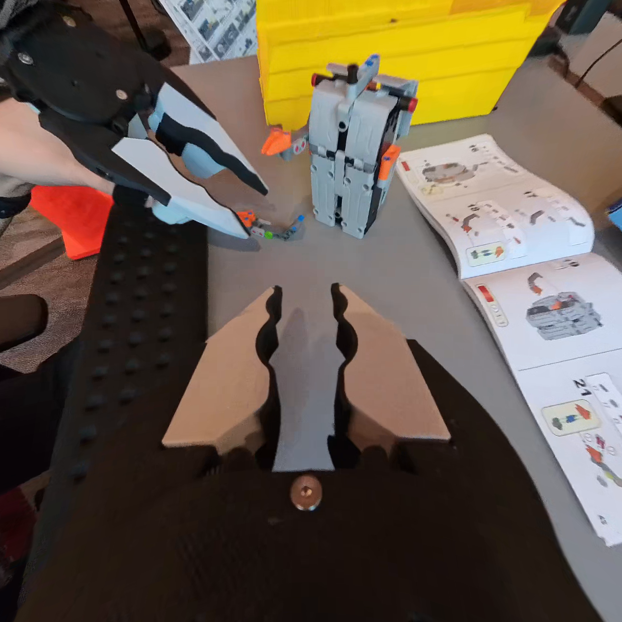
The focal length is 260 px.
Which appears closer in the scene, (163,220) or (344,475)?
(344,475)

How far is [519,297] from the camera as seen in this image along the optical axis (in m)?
0.21

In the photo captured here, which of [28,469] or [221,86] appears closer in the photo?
[28,469]

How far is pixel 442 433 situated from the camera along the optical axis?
2.54 inches

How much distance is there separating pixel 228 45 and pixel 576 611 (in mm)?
1630

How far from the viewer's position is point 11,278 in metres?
1.14

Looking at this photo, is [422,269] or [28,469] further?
[28,469]

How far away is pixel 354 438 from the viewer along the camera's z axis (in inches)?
2.91

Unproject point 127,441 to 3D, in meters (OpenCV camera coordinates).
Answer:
(-0.044, 0.031, 0.063)

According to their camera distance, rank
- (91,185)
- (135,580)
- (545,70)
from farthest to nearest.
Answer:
1. (545,70)
2. (91,185)
3. (135,580)

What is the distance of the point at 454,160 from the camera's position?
0.982ft

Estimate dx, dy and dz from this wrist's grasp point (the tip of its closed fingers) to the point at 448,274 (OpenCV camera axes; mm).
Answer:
(127, -20, 86)

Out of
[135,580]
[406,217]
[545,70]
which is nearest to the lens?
[135,580]

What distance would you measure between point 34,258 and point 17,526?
1421 mm

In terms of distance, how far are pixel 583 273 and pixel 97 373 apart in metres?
0.40

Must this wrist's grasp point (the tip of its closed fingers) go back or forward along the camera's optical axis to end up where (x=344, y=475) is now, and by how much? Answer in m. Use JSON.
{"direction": "back", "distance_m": 0.100}

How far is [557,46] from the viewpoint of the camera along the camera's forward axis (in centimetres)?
37.3

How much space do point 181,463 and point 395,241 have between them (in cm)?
25.2

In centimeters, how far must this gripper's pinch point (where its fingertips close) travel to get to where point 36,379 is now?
40.3

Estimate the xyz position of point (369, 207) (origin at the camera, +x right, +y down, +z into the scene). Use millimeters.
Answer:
(51, -90, 228)

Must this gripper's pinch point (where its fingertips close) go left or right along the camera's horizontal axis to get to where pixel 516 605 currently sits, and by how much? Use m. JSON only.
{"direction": "right", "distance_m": 0.031}

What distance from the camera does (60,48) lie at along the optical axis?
15.3cm

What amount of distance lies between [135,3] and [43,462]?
4066 millimetres

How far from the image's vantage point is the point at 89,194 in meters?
1.02

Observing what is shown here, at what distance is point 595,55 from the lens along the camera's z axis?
387 millimetres

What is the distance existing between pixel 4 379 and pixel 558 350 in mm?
698

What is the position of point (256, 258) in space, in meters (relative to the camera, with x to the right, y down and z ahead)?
(-0.054, -0.052, 0.259)
